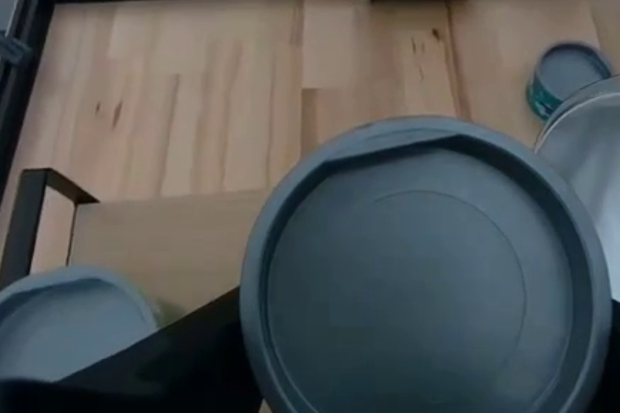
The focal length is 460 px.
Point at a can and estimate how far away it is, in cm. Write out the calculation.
Position in the image: (572, 64)
Endpoints: (527, 97), (597, 50)
Apparent size = √((597 - 527)² + (97 - 50)²) = 84 px
Actual size ≈ 6.9 cm
Distance = focal length · actual size / apparent size = 460 · 6.9 / 84 = 37.8 cm
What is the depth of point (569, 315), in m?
0.084
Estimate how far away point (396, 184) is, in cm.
8.7
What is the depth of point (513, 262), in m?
0.086
